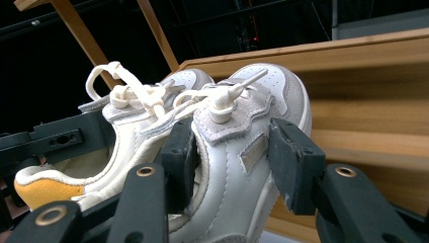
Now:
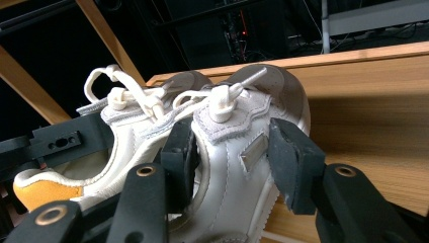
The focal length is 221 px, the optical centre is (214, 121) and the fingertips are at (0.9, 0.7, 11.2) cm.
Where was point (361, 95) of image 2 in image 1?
[366, 66]
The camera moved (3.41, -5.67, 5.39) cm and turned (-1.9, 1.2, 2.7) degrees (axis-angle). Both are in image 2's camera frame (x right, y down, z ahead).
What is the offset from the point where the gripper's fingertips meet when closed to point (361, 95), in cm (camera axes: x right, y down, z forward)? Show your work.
Same point in image 1: (366, 66)
Lens distortion: small
Without the rotation = (366, 66) rotated by (1.9, -1.2, -2.7) degrees = (358, 52)
Parallax in y = 52 − 95 = -43 px
Pixels from centre = 52 − 121 = -69 px
Depth = (focal length × move down − pixels from centre × move ahead) / parallax = (221 × (-5.67) − (-69) × 5.39) / (-43) = (-1253.07 − (-371.91)) / (-43) = -881.16 / (-43) = 20.5 cm
Right of the camera ≈ 13.9 cm
Down from the camera ≈ -2.4 cm
From the fingertips = (right, down, depth) − fingertips = (13.9, -2.4, 20.5) − (0.9, 0.7, 11.2) = (13.0, -3.1, 9.3) cm
Would the fingertips close on that exact spot? no
